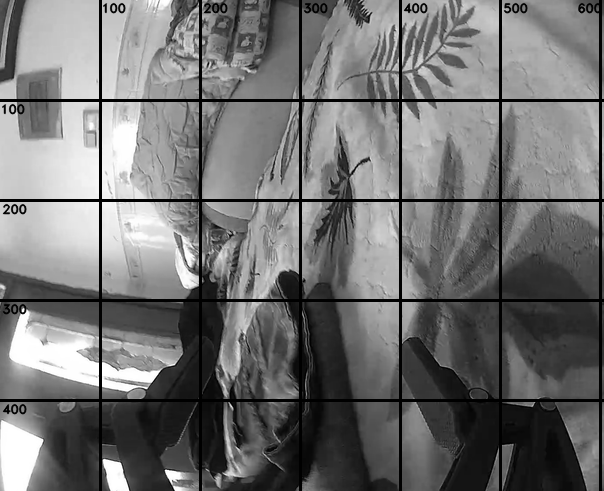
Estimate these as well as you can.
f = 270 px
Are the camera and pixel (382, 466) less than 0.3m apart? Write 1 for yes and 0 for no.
1
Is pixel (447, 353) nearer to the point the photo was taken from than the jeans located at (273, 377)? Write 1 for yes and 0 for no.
1
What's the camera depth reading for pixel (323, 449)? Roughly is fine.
Approx. 0.15m.
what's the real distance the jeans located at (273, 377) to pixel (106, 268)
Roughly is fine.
Approx. 1.49m.
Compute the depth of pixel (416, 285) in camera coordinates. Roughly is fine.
Approx. 0.14m.
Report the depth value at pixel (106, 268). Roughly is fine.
Approx. 1.23m.
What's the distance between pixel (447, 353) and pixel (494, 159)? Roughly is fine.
Approx. 0.09m.
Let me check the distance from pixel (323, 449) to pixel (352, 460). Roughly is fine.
Approx. 0.02m.
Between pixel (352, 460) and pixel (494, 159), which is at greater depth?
Pixel (352, 460).
